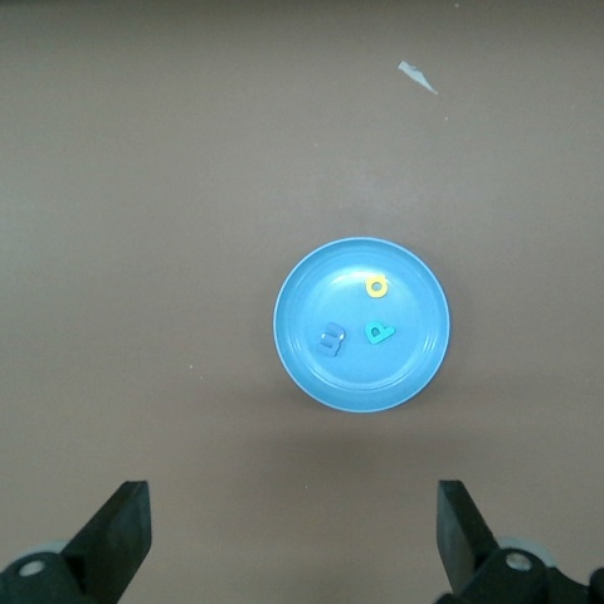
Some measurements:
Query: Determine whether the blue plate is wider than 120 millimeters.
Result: yes
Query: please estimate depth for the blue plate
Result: 563 millimeters
